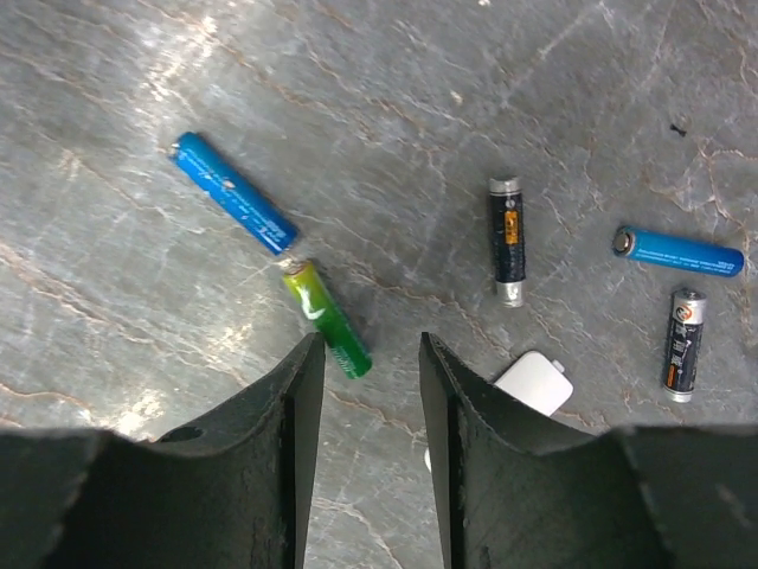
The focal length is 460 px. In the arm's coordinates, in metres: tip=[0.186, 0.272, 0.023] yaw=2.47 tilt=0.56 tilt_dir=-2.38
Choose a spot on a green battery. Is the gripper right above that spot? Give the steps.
Green battery: pixel (303, 283)
Where the gripper would land: (367, 326)
Offset right in the image ≈ -0.020 m
Offset up in the image ≈ 0.019 m
Image right, in the arm's axes = (cos(yaw), sin(yaw)) = (cos(2.47), sin(2.47)) = (-0.783, 0.622)
Image up, in the arm's axes = (-sin(yaw), cos(yaw)) = (-0.622, -0.783)
Move = offset right · image right + offset up · image up = -0.020 · (-0.783, 0.622) + 0.019 · (-0.622, -0.783) = (0.004, -0.027) m
Target = tip + move = (0.186, 0.272) + (0.004, -0.027) = (0.190, 0.245) m
Distance to move = √(0.004² + (-0.027)²) = 0.027 m
Lined up (within 0.02 m)? 0.027 ≥ 0.02, so no
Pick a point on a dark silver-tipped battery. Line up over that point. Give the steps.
Dark silver-tipped battery: pixel (688, 307)
Where the gripper would land: (367, 326)
Offset right in the image ≈ 0.112 m
Offset up in the image ≈ 0.006 m
Image right, in the arm's axes = (cos(yaw), sin(yaw)) = (cos(2.47), sin(2.47)) = (-0.783, 0.622)
Image up, in the arm's axes = (-sin(yaw), cos(yaw)) = (-0.622, -0.783)
Move = offset right · image right + offset up · image up = 0.112 · (-0.783, 0.622) + 0.006 · (-0.622, -0.783) = (-0.091, 0.065) m
Target = tip + move = (0.186, 0.272) + (-0.091, 0.065) = (0.095, 0.337) m
Distance to move = √((-0.091)² + 0.065²) = 0.112 m
Lined up before the move (within 0.02 m)? 0.112 ≥ 0.02, so no
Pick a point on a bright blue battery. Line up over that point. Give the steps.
Bright blue battery: pixel (193, 154)
Where the gripper would land: (367, 326)
Offset right in the image ≈ -0.048 m
Offset up in the image ≈ 0.059 m
Image right, in the arm's axes = (cos(yaw), sin(yaw)) = (cos(2.47), sin(2.47)) = (-0.783, 0.622)
Image up, in the arm's axes = (-sin(yaw), cos(yaw)) = (-0.622, -0.783)
Move = offset right · image right + offset up · image up = -0.048 · (-0.783, 0.622) + 0.059 · (-0.622, -0.783) = (0.001, -0.076) m
Target = tip + move = (0.186, 0.272) + (0.001, -0.076) = (0.187, 0.196) m
Distance to move = √(0.001² + (-0.076)²) = 0.076 m
Lined up before the move (within 0.02 m)? 0.076 ≥ 0.02, so no
